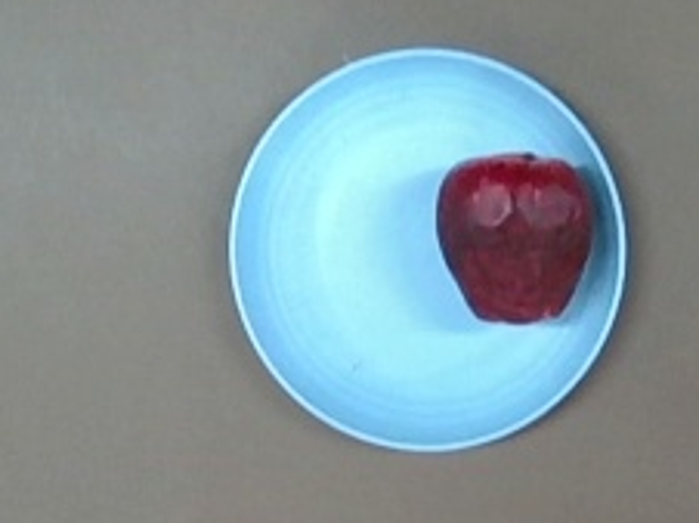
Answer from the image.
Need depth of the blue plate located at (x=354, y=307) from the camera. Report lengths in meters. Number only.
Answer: 0.622
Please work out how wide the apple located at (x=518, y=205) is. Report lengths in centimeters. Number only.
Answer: 7.1
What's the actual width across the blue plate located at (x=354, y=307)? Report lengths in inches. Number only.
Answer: 7.8
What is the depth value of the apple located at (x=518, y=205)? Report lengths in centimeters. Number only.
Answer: 54.3
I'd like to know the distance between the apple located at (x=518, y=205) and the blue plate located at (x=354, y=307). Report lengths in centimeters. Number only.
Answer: 11.9
